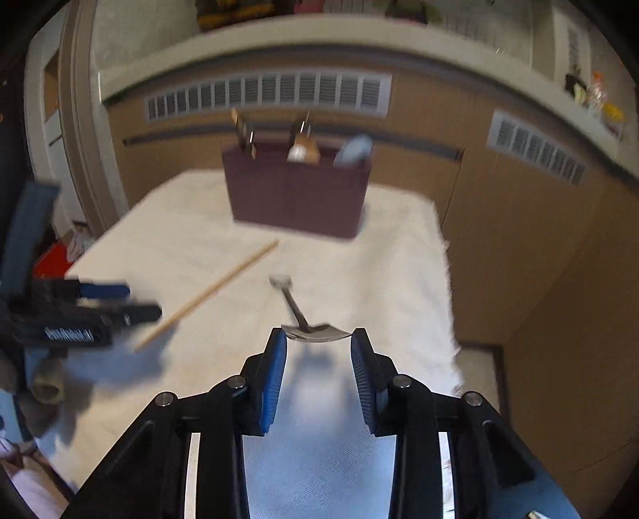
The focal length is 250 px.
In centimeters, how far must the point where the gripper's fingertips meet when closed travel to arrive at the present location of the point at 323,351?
7.1

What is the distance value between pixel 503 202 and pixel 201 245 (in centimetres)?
54.0

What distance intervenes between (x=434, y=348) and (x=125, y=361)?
0.934ft

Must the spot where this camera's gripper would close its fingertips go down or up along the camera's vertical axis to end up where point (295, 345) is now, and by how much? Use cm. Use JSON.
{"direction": "down", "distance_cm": 2.5}

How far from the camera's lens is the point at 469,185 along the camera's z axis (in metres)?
0.383

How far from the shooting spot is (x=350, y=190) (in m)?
0.259

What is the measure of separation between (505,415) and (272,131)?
3.360 ft

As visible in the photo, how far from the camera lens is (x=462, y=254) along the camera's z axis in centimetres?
48.3

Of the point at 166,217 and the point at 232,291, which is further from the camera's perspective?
the point at 166,217

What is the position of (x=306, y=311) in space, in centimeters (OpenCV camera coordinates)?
(-1.0, 3.7, 22.5)

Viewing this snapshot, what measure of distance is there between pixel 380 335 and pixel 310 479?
0.426 feet

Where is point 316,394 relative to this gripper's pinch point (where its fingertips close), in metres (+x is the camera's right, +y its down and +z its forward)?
(-0.002, 0.054, 0.037)

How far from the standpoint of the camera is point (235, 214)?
32.3 centimetres

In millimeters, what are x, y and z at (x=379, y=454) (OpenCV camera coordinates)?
(41, 123, 128)

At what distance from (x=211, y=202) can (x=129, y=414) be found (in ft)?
1.117

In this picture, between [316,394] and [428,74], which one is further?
[428,74]

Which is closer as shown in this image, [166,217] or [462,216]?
[166,217]

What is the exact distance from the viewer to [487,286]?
0.513 m

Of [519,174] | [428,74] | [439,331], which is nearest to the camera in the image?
[439,331]

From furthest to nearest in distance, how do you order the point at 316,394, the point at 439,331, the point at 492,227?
the point at 492,227 > the point at 439,331 > the point at 316,394

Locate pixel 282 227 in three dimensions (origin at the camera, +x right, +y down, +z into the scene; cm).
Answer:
(-4.7, -5.7, 31.6)

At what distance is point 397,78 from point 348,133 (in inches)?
5.55

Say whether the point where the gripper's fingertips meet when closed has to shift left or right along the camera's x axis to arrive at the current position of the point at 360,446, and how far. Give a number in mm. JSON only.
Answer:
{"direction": "right", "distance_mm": 27}

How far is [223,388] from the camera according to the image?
7.3 cm

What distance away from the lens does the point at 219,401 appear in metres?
0.066

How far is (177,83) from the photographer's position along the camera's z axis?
36.3 centimetres

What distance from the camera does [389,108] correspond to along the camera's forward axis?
1.117ft
